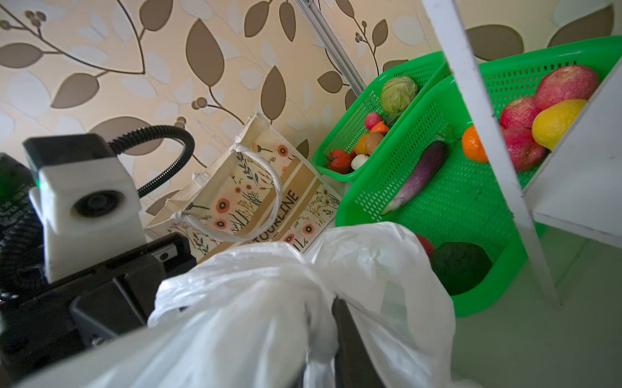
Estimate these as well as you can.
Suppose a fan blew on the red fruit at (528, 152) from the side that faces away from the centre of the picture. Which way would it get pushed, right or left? left
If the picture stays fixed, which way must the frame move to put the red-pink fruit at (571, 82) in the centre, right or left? right
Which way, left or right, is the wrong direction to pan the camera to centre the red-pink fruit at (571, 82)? left
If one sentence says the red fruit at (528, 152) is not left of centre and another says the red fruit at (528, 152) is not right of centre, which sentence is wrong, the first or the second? the second
